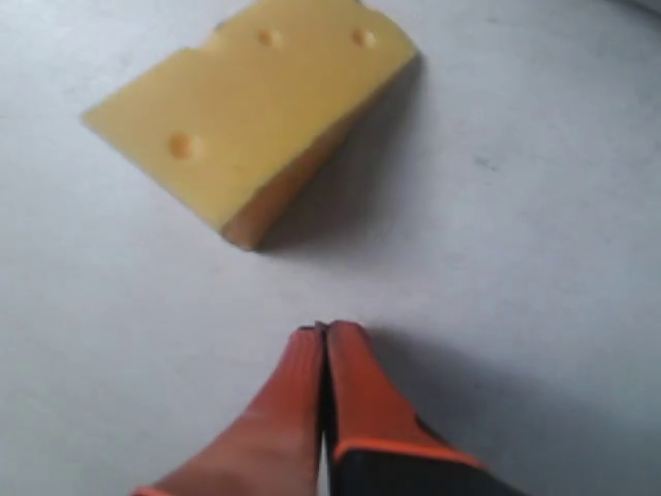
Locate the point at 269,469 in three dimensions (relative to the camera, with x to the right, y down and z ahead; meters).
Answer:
(-0.008, 0.030, 0.064)

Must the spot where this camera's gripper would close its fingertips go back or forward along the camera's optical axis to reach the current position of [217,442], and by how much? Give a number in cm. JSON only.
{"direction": "back", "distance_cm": 4.9}

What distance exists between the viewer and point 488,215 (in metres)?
0.125

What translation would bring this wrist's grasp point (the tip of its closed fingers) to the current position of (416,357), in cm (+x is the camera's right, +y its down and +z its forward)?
(2.3, 0.2, 1.2)

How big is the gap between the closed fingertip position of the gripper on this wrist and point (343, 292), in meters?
0.021

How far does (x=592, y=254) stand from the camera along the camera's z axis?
0.402ft

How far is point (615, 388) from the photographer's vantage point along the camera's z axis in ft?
0.410

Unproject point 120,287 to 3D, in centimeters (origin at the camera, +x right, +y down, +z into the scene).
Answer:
(-5.9, 1.7, 14.5)

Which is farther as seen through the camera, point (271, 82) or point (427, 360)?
point (427, 360)

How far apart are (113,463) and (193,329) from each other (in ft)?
0.163

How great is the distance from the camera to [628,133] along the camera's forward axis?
118 millimetres

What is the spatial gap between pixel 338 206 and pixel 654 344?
8.3cm

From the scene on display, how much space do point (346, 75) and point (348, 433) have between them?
0.242 feet

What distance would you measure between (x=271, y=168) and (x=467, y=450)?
9.0 cm

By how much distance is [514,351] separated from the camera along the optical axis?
5.04 inches

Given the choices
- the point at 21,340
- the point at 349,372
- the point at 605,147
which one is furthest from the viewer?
the point at 21,340

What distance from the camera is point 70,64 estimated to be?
13.9cm

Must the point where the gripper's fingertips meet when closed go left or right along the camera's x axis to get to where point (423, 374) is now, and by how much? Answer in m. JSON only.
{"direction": "right", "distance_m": 0.025}

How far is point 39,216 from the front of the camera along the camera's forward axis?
146mm

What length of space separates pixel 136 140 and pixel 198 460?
5.5 centimetres

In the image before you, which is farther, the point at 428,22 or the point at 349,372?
the point at 428,22

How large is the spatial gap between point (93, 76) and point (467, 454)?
14.0 cm

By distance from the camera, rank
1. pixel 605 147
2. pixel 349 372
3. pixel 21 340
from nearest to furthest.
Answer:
pixel 349 372, pixel 605 147, pixel 21 340

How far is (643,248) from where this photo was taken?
12.1 centimetres

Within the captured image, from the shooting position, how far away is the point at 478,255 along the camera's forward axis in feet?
0.416

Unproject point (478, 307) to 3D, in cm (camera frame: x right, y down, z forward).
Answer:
(3.8, 2.0, 12.8)
